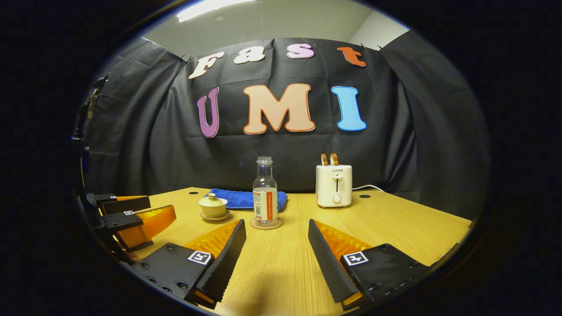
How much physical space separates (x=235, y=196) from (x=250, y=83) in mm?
666

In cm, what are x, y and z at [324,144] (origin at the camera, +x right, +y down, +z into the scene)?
(20.3, -9.0, 63.9)

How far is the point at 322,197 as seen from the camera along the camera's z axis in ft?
1.485

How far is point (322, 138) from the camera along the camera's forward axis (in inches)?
25.01

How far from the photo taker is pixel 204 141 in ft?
2.329

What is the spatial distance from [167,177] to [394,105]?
4.784 ft

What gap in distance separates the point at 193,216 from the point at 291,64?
942 mm

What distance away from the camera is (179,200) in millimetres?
464

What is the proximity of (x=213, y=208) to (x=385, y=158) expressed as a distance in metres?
0.814

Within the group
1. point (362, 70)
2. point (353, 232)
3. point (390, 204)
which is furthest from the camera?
point (362, 70)

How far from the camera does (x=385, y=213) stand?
1.051 feet

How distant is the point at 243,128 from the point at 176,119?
21.54 inches

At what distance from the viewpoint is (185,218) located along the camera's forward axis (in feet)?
1.027

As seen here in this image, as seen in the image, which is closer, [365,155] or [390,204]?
[390,204]

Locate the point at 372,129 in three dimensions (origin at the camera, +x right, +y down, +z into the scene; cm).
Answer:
(47.1, -18.9, 60.2)

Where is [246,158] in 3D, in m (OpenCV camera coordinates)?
(-0.176, -0.015, 0.689)

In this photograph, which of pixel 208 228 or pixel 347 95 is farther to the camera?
pixel 347 95

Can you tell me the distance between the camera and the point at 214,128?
2.128 ft

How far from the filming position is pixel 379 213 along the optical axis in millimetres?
335

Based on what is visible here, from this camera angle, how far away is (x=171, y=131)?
2.349 ft

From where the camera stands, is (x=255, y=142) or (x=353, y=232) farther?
(x=255, y=142)

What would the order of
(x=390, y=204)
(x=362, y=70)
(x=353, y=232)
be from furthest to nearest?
(x=362, y=70) > (x=390, y=204) > (x=353, y=232)

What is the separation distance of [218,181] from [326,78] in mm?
901
